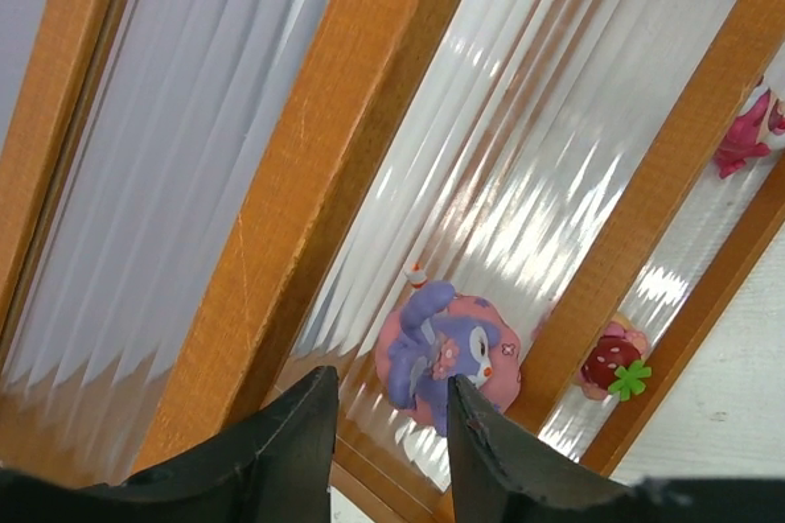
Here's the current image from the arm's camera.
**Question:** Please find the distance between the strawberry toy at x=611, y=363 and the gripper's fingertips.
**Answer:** That's about 177 mm.

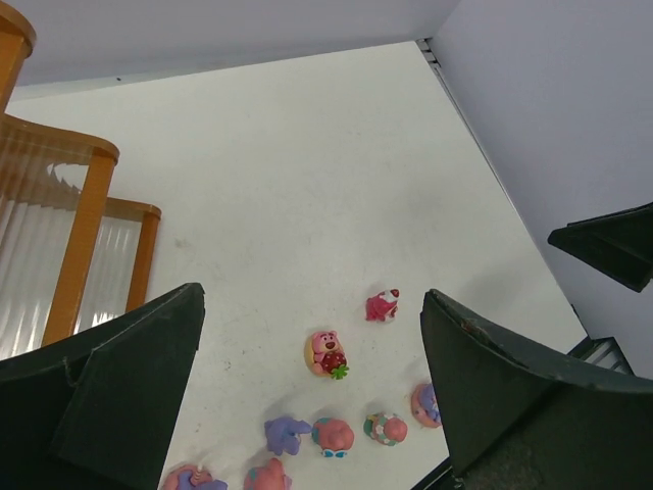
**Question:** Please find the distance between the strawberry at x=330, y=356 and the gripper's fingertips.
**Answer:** That's about 408 mm.

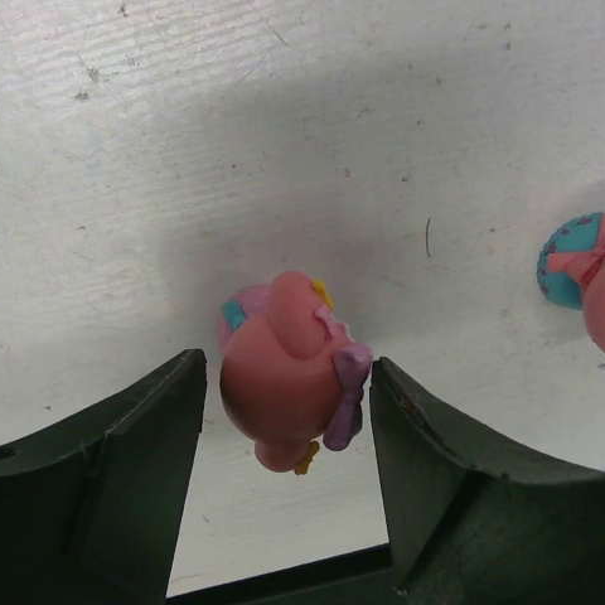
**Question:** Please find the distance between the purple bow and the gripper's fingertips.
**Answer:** That's about 26 mm.

